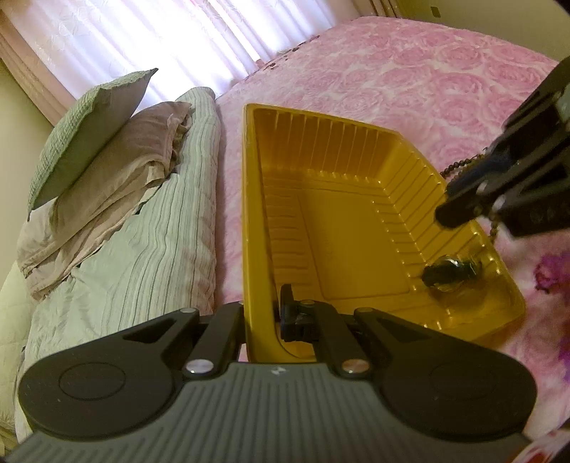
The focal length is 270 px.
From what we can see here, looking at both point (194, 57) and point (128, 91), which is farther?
point (194, 57)

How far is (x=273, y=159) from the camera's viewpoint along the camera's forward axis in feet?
0.941

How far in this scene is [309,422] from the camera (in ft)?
0.139

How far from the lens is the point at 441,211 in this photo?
0.149 meters

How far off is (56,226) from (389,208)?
0.781m

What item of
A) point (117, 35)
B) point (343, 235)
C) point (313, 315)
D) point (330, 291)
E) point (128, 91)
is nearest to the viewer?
point (313, 315)

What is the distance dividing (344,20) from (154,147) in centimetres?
178.5

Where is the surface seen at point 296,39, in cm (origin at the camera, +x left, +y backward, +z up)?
(-12.7, -152.1, 130.7)

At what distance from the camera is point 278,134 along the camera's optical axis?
273 millimetres

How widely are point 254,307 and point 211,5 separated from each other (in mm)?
1919

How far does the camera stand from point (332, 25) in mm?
1474

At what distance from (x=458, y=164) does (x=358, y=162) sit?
13.1 cm

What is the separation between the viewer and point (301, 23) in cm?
145.0

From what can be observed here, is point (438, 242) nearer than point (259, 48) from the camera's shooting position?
Yes

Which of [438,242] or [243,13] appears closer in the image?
[438,242]

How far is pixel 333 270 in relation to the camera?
0.694 feet

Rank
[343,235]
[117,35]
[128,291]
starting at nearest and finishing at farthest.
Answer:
[343,235], [128,291], [117,35]

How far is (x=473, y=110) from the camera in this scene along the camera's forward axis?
1.000ft

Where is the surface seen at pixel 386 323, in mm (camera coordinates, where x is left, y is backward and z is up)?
(-38, -85, -35)

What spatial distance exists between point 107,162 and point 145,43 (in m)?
1.507

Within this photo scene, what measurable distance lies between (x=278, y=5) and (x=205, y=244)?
1.788 metres

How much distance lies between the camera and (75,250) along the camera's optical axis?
568mm

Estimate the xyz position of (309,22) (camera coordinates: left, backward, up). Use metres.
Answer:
(-0.219, -1.450, 1.427)
